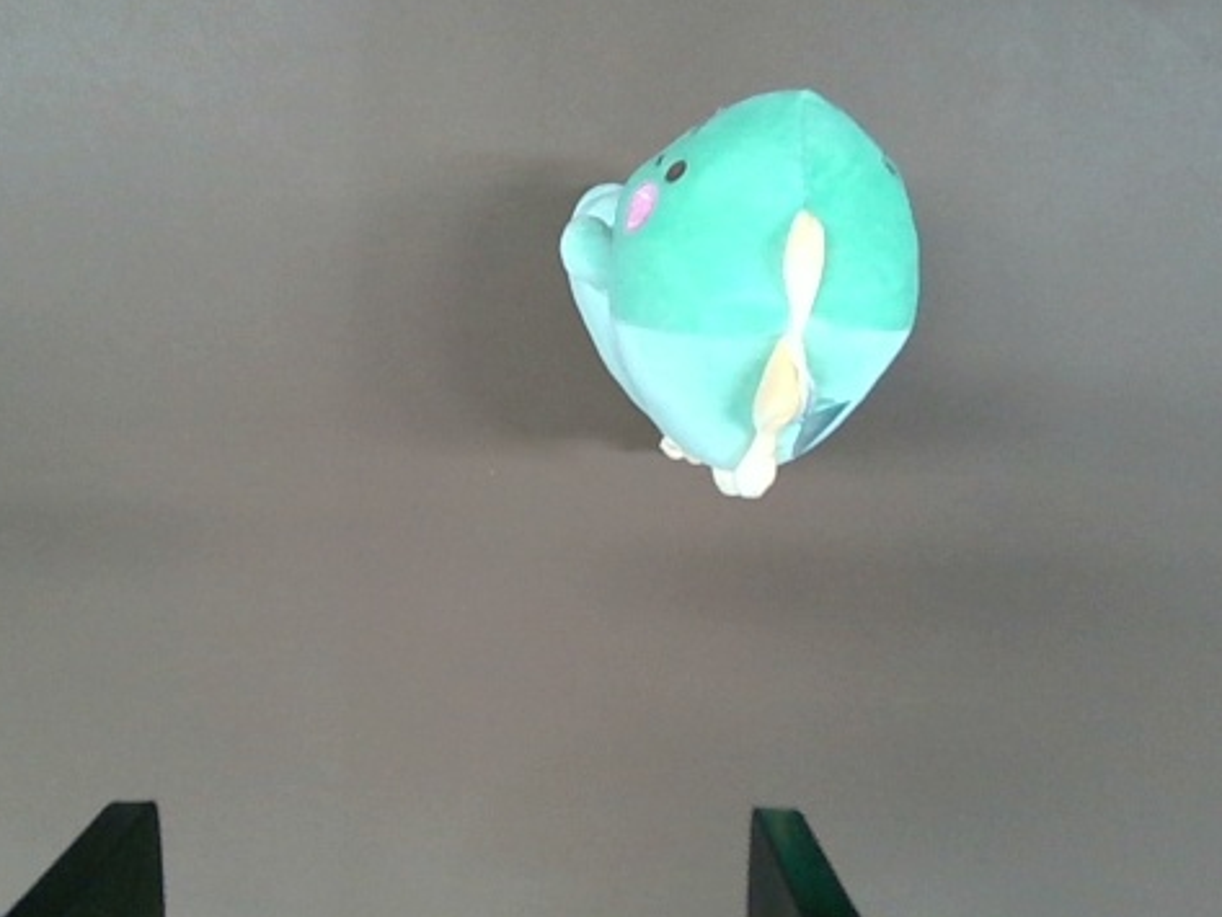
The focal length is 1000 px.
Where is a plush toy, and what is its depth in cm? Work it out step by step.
Position in the image: (745, 277)
Endpoints: (670, 146), (849, 415)
Size in the image = √((849 - 670)² + (415 - 146)²) = 323 px
True size ≈ 10.5 cm
Distance = focal length · true size / size in the image = 1000 · 10.5 / 323 = 32.5 cm
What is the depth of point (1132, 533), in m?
0.51
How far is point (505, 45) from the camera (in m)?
0.45
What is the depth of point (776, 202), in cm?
30.2
